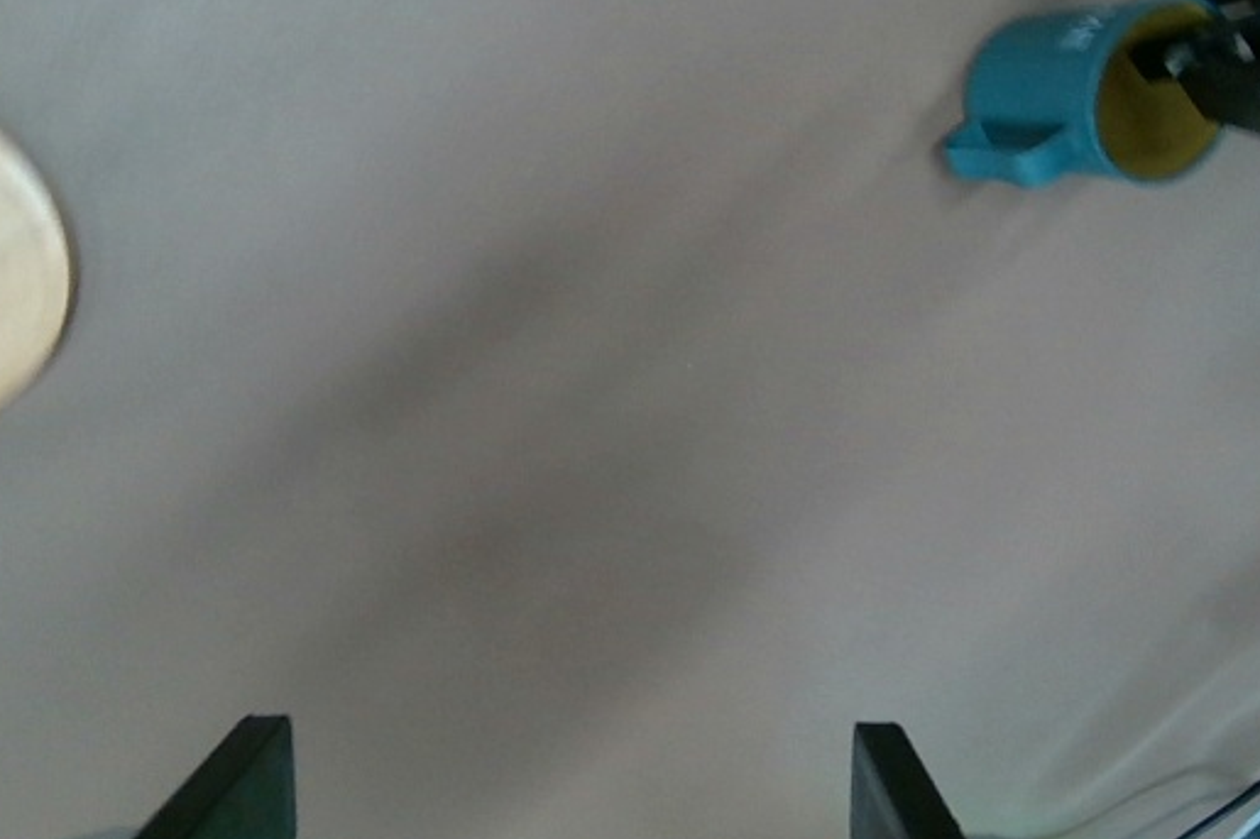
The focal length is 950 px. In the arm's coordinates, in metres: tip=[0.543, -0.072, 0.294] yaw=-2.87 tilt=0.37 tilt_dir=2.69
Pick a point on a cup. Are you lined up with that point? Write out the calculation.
Cup: at (1060, 103)
Spot straight below the gripper: (431, 318)
Offset right in the picture ≈ 0.277 m
Offset up in the picture ≈ 0.087 m
Picture right, in the arm's axes = (cos(yaw), sin(yaw)) = (cos(-2.87), sin(-2.87)) = (-0.963, -0.268)
Picture up, in the arm's axes = (-sin(yaw), cos(yaw)) = (0.268, -0.963)
Move = offset right × picture right + offset up × picture up = 0.277 × (-0.963, -0.268) + 0.087 × (0.268, -0.963) = (-0.243, -0.158) m
Target = tip + move = (0.543, -0.072) + (-0.243, -0.158) = (0.300, -0.230) m
Length of the move = √((-0.243)² + (-0.158)²) = 0.290 m
Lined up (within 0.02 m)? 0.290 ≥ 0.02, so no
